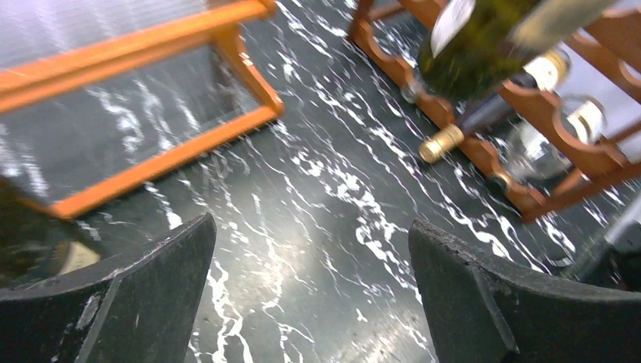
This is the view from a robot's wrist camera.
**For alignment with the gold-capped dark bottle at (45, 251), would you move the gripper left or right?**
Left.

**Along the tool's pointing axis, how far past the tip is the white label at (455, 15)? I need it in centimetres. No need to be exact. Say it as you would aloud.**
Sixteen centimetres.

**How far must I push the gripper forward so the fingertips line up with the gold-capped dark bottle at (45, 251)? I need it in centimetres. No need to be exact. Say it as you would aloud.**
Two centimetres.

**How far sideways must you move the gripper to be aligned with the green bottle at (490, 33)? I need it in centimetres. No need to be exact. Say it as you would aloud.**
Right: twelve centimetres.

